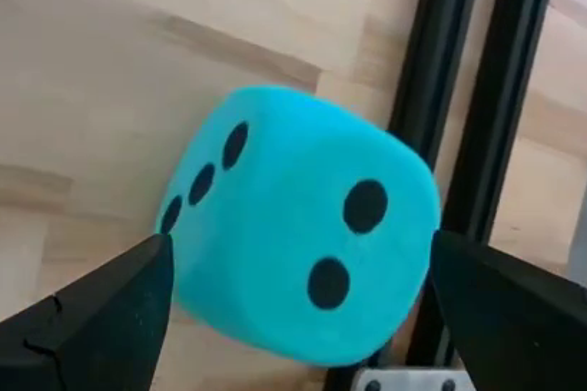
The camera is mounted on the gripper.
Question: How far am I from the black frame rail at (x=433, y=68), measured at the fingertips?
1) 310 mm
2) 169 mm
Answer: 2

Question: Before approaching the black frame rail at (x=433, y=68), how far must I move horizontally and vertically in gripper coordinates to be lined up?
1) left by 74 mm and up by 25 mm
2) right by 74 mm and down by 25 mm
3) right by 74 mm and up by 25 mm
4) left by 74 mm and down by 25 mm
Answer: 3

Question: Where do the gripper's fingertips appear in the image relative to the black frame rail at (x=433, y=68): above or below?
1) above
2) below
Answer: 2

